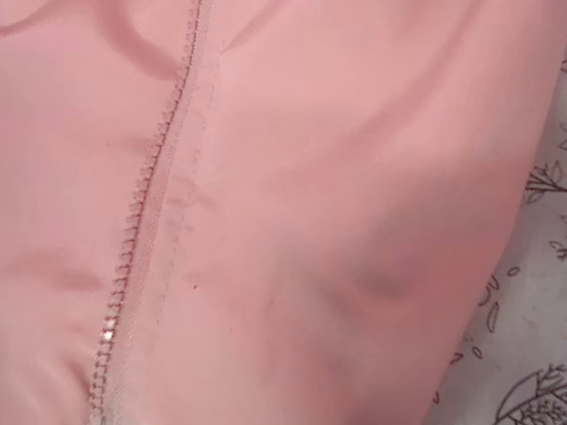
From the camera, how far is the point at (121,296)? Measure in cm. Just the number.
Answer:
17.3
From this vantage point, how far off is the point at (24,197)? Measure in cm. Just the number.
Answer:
18.9
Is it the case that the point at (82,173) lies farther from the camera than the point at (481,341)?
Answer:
Yes
